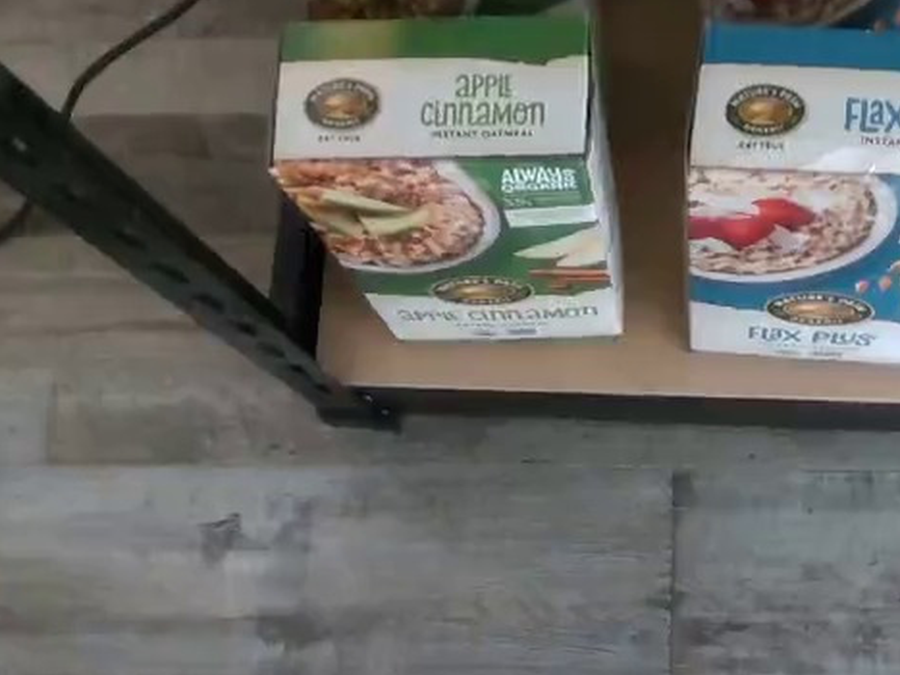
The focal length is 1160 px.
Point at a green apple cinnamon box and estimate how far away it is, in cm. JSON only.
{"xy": [442, 147], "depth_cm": 44.4}
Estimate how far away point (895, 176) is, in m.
0.425
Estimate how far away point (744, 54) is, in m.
0.441
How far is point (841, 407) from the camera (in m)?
0.637
